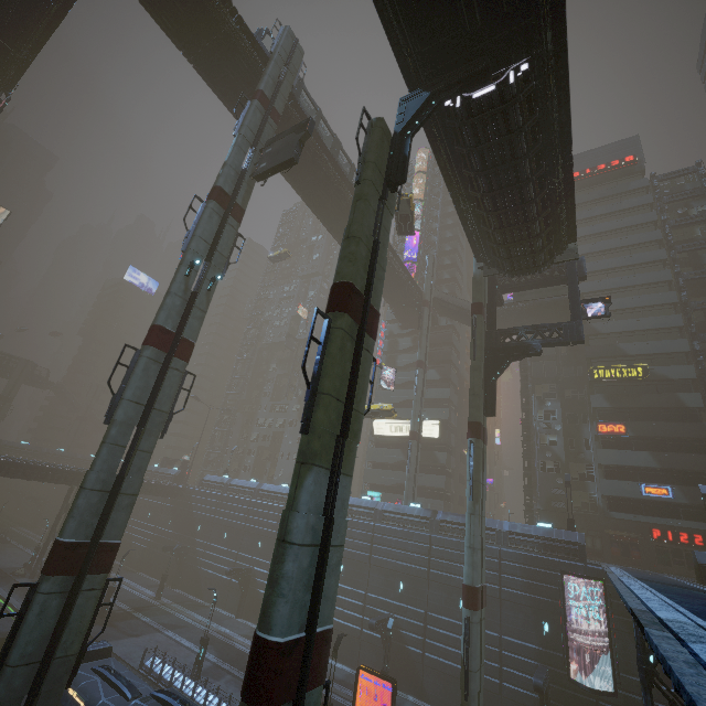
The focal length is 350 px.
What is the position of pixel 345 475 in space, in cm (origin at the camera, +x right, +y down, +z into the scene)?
(-20, 344, 986)

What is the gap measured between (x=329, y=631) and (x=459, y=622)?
27.1 meters

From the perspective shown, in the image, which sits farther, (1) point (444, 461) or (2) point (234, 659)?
(1) point (444, 461)

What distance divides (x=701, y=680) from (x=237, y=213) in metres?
23.1

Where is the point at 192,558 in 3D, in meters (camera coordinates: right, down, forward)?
(-21.00, 26.92, 46.19)

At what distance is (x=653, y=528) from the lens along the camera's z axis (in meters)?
34.3

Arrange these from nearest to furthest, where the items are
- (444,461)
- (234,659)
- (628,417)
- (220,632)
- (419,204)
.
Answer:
(234,659) < (220,632) < (628,417) < (444,461) < (419,204)

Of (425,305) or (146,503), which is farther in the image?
(146,503)

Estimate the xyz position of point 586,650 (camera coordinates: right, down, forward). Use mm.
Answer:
(16338, 20818, 24719)

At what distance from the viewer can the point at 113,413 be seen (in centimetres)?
1471

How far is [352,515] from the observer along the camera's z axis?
38.8 metres

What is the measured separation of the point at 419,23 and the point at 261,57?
18.9 m

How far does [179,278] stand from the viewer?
57.4 ft

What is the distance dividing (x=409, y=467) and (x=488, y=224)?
92.4 ft

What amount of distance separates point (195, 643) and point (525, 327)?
38270 millimetres

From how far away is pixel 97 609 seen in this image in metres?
13.7

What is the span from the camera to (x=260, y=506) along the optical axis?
44094mm

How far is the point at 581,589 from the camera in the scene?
85.3 feet

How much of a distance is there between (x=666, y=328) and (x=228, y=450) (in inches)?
2762

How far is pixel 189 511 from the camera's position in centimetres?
5019

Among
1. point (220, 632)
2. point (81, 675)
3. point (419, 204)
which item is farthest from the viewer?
point (419, 204)

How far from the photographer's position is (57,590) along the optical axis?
12.5 m

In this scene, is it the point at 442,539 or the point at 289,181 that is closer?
the point at 442,539
